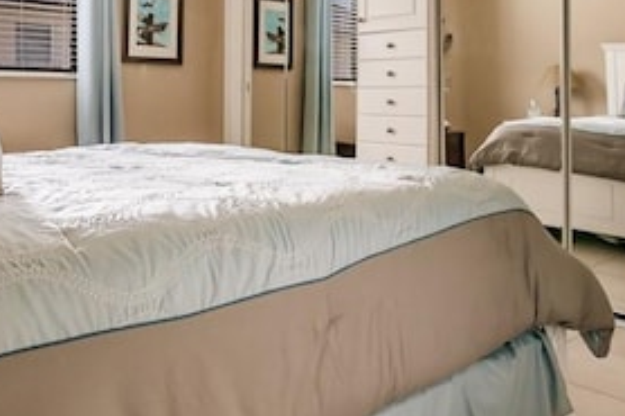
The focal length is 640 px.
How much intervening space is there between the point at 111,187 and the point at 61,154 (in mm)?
847

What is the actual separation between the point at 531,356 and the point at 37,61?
317 cm

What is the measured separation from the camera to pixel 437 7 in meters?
3.39

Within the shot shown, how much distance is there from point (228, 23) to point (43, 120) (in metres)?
1.48

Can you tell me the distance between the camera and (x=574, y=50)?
3005mm

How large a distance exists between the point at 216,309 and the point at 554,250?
1.09 metres

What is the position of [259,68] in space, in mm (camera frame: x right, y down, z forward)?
(-387, -996, 4427)

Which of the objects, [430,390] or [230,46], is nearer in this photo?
[430,390]

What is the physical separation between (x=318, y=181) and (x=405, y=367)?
46 cm

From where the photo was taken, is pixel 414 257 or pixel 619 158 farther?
pixel 619 158

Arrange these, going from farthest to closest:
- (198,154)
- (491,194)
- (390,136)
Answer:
1. (390,136)
2. (198,154)
3. (491,194)

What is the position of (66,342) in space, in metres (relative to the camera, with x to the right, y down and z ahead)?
(-0.33, 0.18, 0.85)

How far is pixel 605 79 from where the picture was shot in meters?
2.95

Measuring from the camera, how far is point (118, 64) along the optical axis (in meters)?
3.83

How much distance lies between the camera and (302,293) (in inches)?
46.5

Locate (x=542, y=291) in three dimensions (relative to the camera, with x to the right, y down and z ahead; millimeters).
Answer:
(558, 191, 1755)

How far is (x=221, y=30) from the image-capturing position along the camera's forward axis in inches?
175

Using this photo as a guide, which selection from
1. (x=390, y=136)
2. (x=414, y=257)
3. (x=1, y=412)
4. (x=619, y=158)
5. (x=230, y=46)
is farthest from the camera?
(x=230, y=46)

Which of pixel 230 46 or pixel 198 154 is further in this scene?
pixel 230 46

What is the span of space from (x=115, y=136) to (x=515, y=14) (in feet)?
7.76

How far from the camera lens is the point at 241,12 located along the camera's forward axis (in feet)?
14.3

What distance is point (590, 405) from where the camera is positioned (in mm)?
2290

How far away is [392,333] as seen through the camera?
134 centimetres
